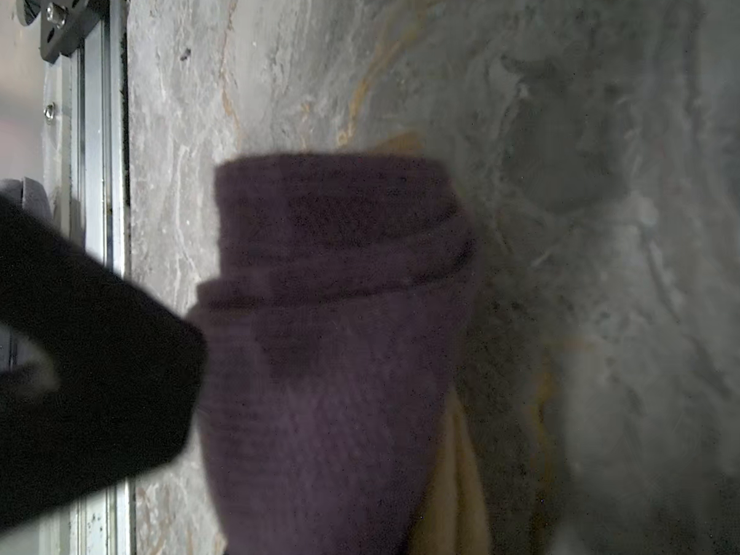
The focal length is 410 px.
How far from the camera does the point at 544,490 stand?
0.286 feet

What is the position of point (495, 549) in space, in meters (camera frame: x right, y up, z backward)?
(0.025, -0.053, -0.090)

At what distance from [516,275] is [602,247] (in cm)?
1.6

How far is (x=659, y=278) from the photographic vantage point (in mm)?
81

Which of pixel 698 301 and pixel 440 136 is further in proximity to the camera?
pixel 440 136

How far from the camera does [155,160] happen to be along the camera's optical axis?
171 millimetres

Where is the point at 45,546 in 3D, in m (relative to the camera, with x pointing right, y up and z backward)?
(-0.167, -0.130, -0.189)

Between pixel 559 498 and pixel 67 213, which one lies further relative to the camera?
pixel 67 213

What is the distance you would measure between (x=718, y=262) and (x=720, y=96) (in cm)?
2.6

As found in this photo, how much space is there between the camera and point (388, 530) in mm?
61

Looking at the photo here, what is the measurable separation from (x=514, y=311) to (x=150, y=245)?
0.485 ft

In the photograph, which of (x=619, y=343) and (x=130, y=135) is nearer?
(x=619, y=343)

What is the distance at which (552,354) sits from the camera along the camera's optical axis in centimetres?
8.8

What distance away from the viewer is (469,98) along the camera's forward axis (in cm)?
10.1

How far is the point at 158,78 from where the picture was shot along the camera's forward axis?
174 millimetres

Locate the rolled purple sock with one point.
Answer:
[326,369]

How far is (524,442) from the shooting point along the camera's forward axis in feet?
0.293
